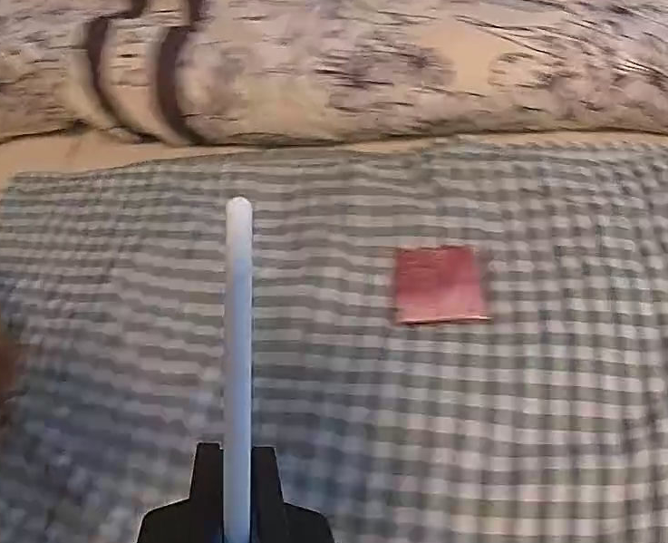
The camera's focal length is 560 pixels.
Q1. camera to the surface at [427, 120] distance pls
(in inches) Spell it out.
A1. nineteen inches

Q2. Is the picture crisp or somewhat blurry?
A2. It is somewhat blurry, with soft detail.

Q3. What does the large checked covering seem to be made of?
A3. It seems to be made of woven fabric.

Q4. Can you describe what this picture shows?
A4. A white rod held in a black gripper points over a grey and white checked cloth with a pinkish-red square lying on it, and a patterned, padded-looking item lies behind.

